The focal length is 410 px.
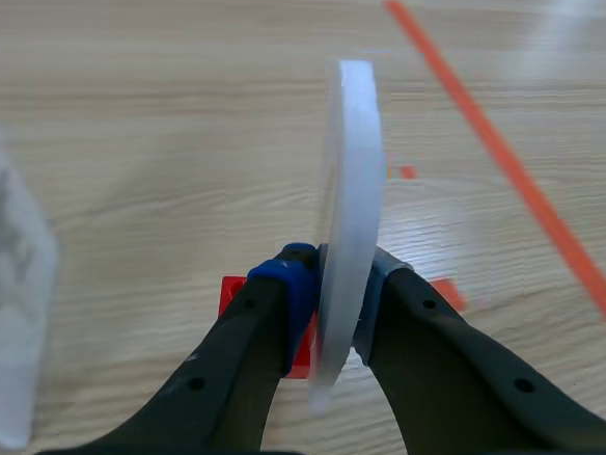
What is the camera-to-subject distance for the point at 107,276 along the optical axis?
18.5 cm

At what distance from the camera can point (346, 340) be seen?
117 mm

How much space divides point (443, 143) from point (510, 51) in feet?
0.591

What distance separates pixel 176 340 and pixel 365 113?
0.127 metres

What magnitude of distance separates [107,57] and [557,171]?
0.328m

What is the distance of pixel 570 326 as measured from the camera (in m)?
0.216

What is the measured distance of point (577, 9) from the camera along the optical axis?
0.489m

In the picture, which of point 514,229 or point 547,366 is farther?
point 514,229

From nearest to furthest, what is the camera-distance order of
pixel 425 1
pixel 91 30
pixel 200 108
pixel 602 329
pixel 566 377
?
1. pixel 566 377
2. pixel 602 329
3. pixel 200 108
4. pixel 91 30
5. pixel 425 1

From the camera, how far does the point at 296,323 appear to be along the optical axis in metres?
0.133

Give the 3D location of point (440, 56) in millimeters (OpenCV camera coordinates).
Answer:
(121, -151, 367)

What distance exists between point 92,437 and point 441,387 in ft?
0.420

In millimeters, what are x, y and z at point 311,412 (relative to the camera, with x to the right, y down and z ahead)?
(4, 77, 166)

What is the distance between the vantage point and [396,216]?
0.242 meters

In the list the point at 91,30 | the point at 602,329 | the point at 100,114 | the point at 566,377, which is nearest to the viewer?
the point at 566,377

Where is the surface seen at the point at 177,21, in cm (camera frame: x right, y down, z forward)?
(-9.9, -16.2, 32.4)

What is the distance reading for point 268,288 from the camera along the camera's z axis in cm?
12.1

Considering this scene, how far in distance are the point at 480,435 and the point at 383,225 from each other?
15.9 centimetres

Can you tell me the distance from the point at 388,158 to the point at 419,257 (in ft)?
0.252

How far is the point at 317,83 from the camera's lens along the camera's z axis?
0.307 meters

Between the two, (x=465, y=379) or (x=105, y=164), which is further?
(x=105, y=164)

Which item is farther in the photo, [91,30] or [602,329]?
[91,30]

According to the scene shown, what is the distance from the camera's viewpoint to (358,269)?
0.103 metres
